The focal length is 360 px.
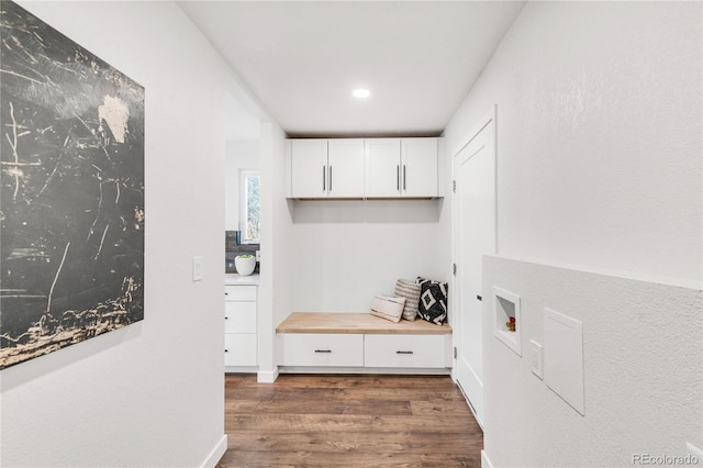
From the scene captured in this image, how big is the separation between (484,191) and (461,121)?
85cm

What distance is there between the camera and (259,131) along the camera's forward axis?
3568 mm

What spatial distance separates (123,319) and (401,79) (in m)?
2.17

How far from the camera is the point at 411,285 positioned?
3.75 metres

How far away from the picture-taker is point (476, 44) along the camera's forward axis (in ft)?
6.62

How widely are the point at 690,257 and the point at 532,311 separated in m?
0.66

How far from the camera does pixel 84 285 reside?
109 cm

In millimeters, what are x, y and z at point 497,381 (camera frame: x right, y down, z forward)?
(729, 740, 1779)

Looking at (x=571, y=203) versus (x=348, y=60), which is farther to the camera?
(x=348, y=60)

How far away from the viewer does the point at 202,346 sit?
6.28 ft

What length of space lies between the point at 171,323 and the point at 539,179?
1760 mm

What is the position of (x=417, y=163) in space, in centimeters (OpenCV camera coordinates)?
(70, -74, 371)

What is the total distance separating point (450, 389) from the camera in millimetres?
3137

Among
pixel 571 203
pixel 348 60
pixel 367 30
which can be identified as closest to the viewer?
pixel 571 203

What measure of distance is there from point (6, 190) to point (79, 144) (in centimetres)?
27

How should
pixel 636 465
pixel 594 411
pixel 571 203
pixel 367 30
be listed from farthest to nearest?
1. pixel 367 30
2. pixel 571 203
3. pixel 594 411
4. pixel 636 465

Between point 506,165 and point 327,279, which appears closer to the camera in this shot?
point 506,165

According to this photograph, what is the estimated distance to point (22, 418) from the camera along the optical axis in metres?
0.95

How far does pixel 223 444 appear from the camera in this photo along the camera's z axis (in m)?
2.18

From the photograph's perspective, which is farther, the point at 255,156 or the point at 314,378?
the point at 255,156

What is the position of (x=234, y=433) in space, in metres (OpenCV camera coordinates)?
(-0.80, 1.37, 2.44)

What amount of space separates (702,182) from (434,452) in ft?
6.83

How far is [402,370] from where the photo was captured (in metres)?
3.48
